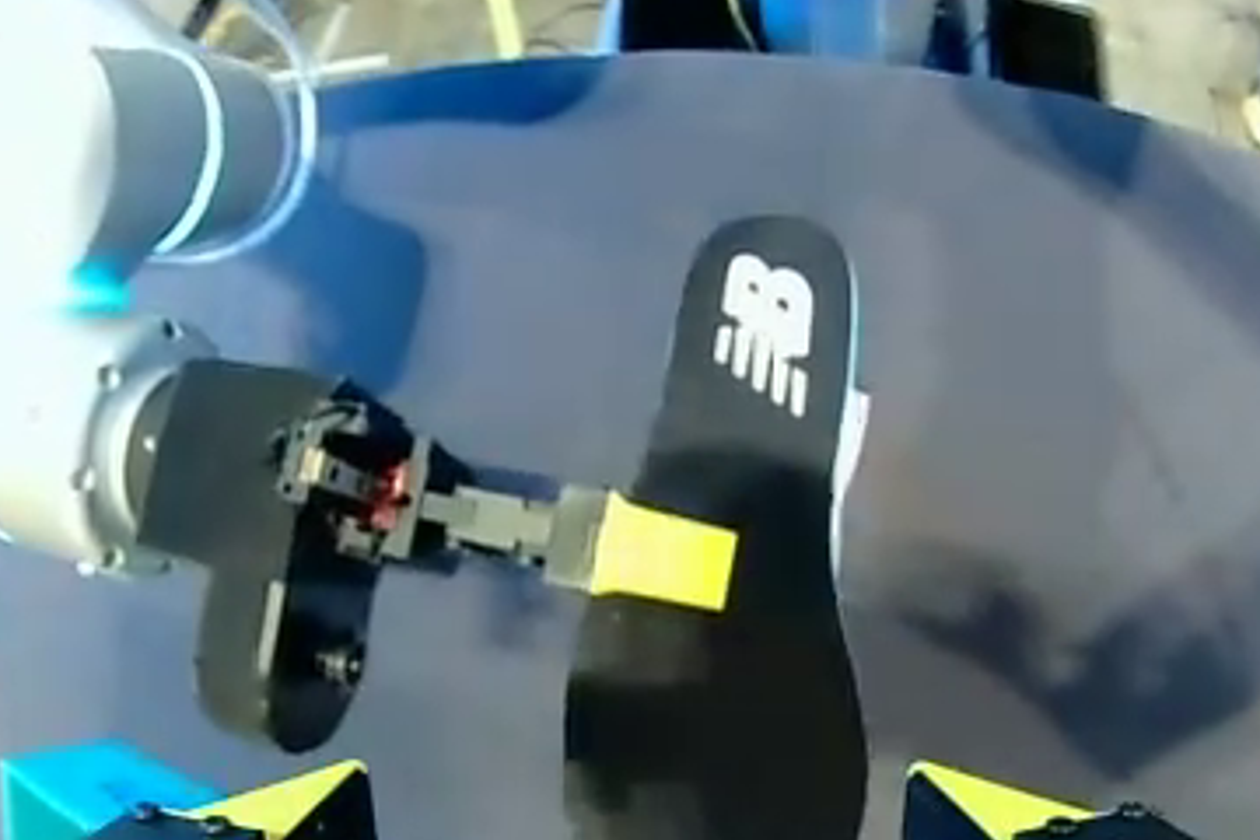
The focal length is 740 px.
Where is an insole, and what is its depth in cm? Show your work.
Pixel: (712, 733)
Endpoints: (586, 612), (838, 612)
Apparent size = 838 - 586 = 252 px
Actual size ~ 7.1 cm
Distance from the camera = focal length * actual size / apparent size = 740 * 7.1 / 252 = 20.8 cm
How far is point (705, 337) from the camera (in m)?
0.23
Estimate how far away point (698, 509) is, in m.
0.21
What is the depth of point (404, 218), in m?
0.53
